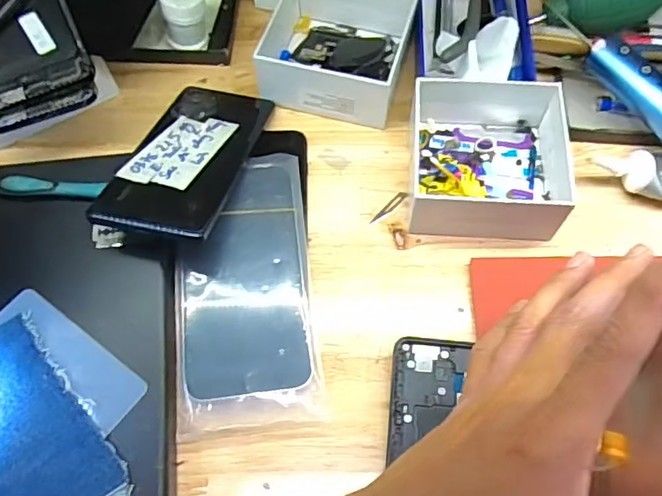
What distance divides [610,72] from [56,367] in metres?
0.425

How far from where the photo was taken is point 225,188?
36.4cm

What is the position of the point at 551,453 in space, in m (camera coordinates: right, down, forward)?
(0.079, 0.074, 0.186)

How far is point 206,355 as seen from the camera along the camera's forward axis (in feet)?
1.068

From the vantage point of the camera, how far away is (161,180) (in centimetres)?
35.4

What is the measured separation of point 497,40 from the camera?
417 millimetres

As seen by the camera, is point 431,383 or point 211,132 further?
point 211,132

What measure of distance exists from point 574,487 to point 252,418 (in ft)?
0.633

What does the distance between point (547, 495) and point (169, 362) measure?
0.743 ft

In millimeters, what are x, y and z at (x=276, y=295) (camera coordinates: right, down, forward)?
(-35, 32, 344)

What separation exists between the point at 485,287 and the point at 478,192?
65mm

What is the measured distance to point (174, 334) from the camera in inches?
13.15

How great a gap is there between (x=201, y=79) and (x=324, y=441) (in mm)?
299

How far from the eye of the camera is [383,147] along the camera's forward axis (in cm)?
41.9

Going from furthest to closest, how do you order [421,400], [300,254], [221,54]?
[221,54]
[300,254]
[421,400]

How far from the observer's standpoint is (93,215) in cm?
33.0

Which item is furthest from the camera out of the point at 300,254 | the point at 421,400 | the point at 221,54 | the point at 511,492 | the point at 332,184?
the point at 221,54

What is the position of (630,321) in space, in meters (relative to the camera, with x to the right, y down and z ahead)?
(0.108, 0.027, 0.190)

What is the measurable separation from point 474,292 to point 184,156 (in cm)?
21.6

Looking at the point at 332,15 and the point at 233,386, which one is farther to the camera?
the point at 332,15

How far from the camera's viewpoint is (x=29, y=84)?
36.8 cm

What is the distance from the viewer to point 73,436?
29.4 cm

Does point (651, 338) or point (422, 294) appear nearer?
point (651, 338)
